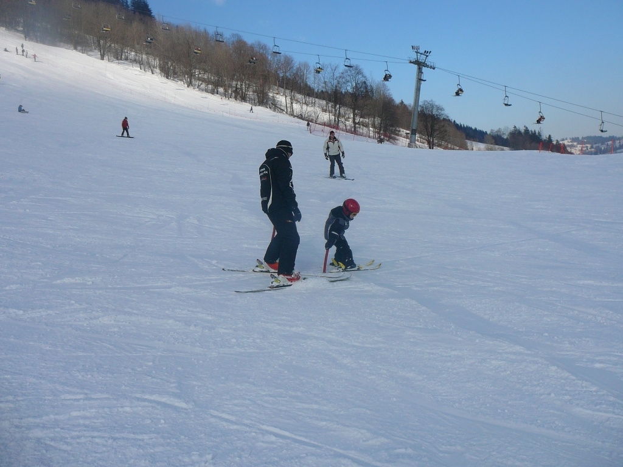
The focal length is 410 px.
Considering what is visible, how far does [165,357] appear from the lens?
3166mm

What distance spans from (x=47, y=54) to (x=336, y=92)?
4217 cm

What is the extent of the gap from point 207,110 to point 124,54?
4410 cm

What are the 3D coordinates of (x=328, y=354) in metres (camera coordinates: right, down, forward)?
(0.14, 1.01, 3.40)

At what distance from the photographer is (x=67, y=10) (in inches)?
2309

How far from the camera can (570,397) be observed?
9.52 ft

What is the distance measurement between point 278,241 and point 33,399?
3.15 m

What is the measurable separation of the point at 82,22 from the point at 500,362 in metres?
75.7

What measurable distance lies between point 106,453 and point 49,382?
2.78ft

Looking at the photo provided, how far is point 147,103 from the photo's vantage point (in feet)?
111

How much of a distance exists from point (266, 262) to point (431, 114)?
220 feet

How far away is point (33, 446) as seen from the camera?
2107 millimetres

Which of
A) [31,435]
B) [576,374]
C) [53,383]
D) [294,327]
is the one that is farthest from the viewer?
[294,327]

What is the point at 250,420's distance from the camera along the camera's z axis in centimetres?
247

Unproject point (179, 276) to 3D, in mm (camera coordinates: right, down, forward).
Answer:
(-1685, 549, 5227)

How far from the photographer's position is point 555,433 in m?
2.53

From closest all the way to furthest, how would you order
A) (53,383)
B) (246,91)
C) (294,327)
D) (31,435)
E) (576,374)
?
1. (31,435)
2. (53,383)
3. (576,374)
4. (294,327)
5. (246,91)

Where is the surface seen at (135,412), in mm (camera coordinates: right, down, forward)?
(-1052, 1074, 2449)

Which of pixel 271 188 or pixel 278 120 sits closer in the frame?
pixel 271 188

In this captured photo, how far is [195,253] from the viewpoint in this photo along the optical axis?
20.6ft

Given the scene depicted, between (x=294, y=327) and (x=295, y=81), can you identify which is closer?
(x=294, y=327)

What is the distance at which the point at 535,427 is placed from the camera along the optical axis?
2.58m

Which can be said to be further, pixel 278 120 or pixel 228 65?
pixel 228 65
